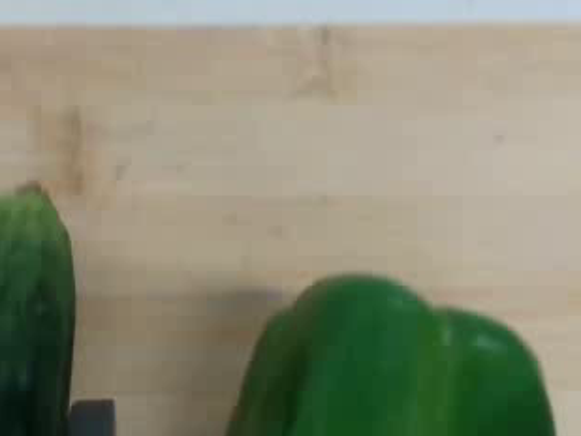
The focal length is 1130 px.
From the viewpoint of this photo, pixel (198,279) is 0.27 m away.
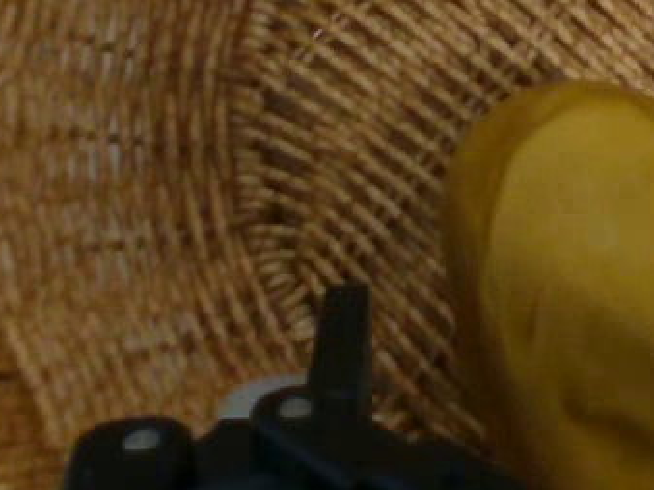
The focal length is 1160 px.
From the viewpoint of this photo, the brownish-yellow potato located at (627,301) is 0.19 m away.
